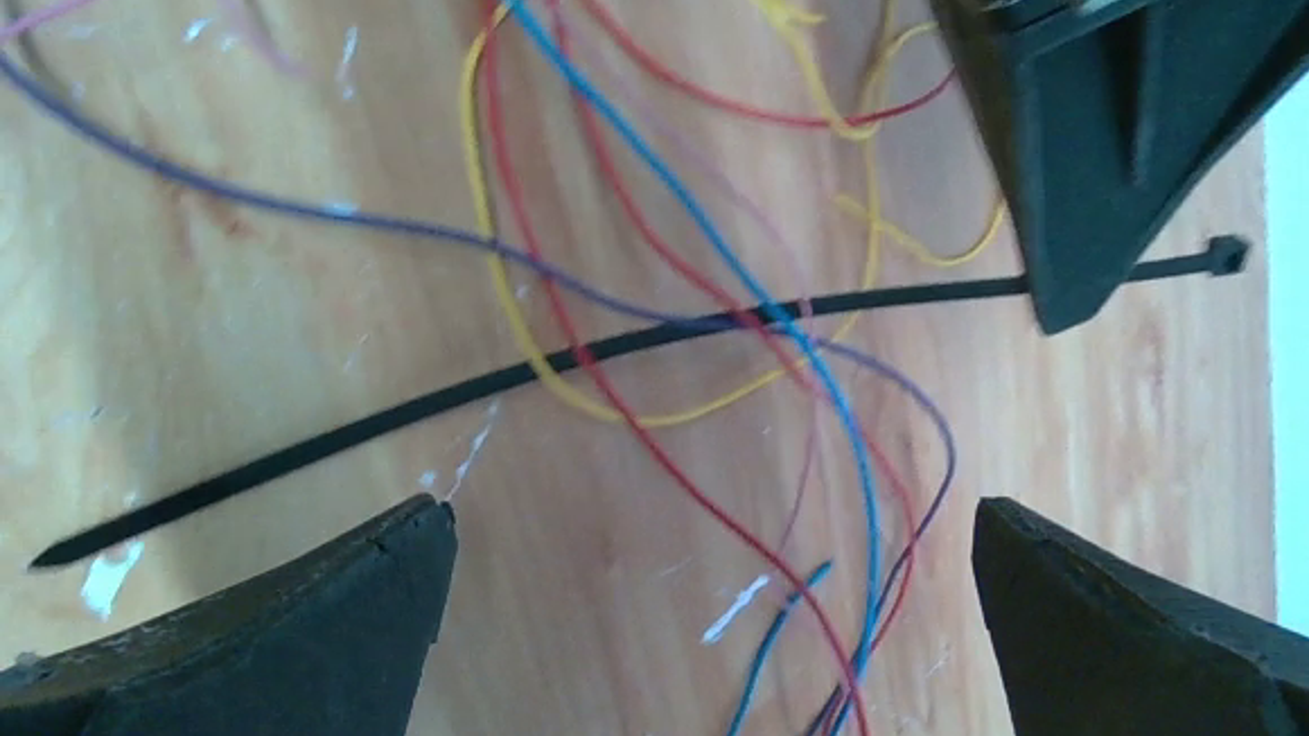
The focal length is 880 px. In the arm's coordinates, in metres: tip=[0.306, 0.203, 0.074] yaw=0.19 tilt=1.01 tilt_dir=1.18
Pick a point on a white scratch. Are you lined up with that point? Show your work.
White scratch: at (107, 570)
Where the gripper would land, going straight down: (516, 475)
Error right in the image ≈ -0.074 m
Error up in the image ≈ -0.008 m
Image right, in the arm's axes = (cos(yaw), sin(yaw)) = (cos(0.19), sin(0.19)) = (0.982, 0.189)
Image up, in the arm's axes = (-sin(yaw), cos(yaw)) = (-0.189, 0.982)
Move = error right × image right + error up × image up = -0.074 × (0.982, 0.189) + (-0.008) × (-0.189, 0.982) = (-0.071, -0.022) m
New position = tip + move = (0.306, 0.203) + (-0.071, -0.022) = (0.235, 0.181) m
Length of the move = √((-0.071)² + (-0.022)²) = 0.074 m
Lined up (within 0.02 m)? 0.074 ≥ 0.02, so no
